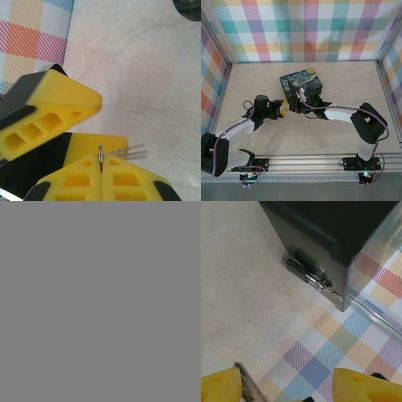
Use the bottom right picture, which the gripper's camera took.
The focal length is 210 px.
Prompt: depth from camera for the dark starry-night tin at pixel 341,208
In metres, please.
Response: 0.130 metres

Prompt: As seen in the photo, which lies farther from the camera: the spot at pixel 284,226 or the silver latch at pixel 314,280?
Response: the silver latch at pixel 314,280

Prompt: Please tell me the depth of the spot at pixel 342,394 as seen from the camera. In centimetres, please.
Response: 8.0 centimetres

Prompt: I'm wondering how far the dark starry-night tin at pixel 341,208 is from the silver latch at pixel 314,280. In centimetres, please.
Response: 11.7 centimetres

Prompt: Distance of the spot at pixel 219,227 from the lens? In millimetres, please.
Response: 144 millimetres

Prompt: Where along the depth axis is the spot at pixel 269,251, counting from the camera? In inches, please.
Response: 8.5 inches

